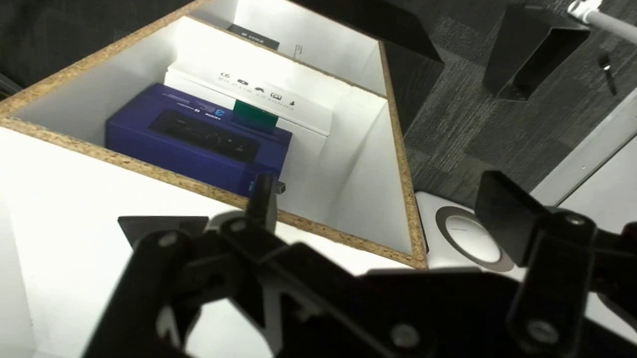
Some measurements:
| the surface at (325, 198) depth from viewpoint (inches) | 21.9 |
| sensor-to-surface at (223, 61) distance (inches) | 19.4 |
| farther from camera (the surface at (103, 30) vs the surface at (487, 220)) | surface at (103, 30) |
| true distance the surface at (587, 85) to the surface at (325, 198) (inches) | 57.0 |
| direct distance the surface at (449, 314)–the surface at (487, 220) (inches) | 3.2 |
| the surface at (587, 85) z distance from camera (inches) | 57.4 |
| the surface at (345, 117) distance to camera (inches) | 20.6 |
